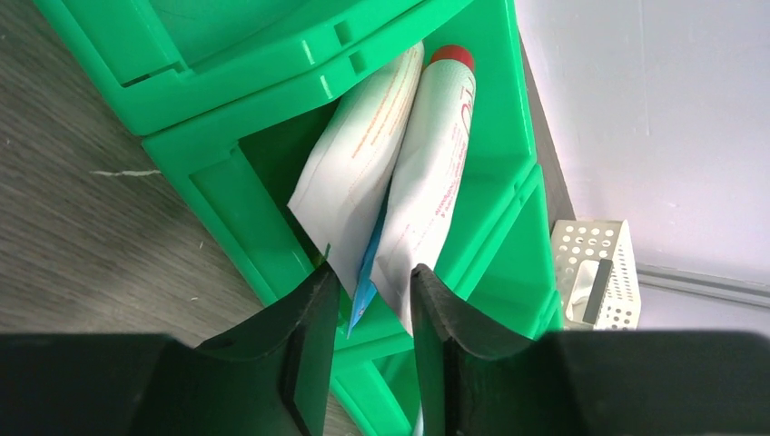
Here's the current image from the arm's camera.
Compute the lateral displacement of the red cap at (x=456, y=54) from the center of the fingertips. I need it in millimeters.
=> right: 46
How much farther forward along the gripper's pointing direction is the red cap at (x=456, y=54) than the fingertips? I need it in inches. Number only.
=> 5.1
